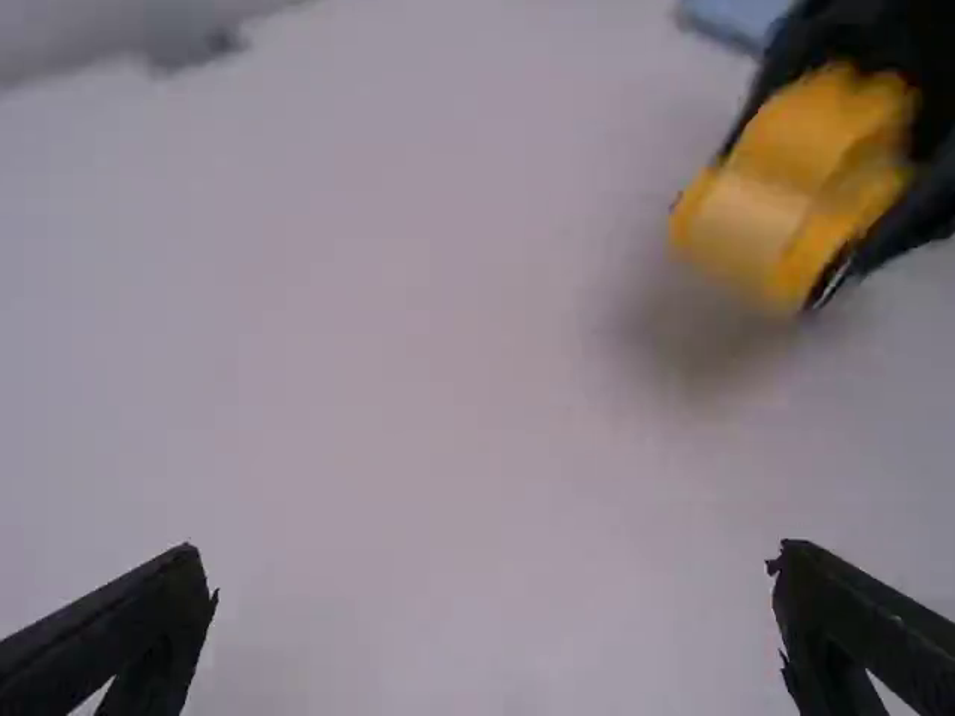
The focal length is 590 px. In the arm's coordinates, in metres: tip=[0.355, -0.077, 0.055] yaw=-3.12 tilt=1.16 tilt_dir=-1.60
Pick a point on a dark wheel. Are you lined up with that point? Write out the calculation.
Dark wheel: pixel (828, 281)
Spot straight below the gripper: (461, 695)
Error right in the picture ≈ 0.115 m
Error up in the picture ≈ 0.111 m
Picture right, in the arm's axes = (cos(yaw), sin(yaw)) = (cos(-3.12), sin(-3.12)) = (-1.000, -0.022)
Picture up, in the arm's axes = (-sin(yaw), cos(yaw)) = (0.022, -1.000)
Move = error right × picture right + error up × picture up = 0.115 × (-1.000, -0.022) + 0.111 × (0.022, -1.000) = (-0.113, -0.114) m
Target = tip + move = (0.355, -0.077) + (-0.113, -0.114) = (0.242, -0.191) m
Distance to move = √((-0.113)² + (-0.114)²) = 0.161 m
Lined up (within 0.02 m)? 0.161 ≥ 0.02, so no
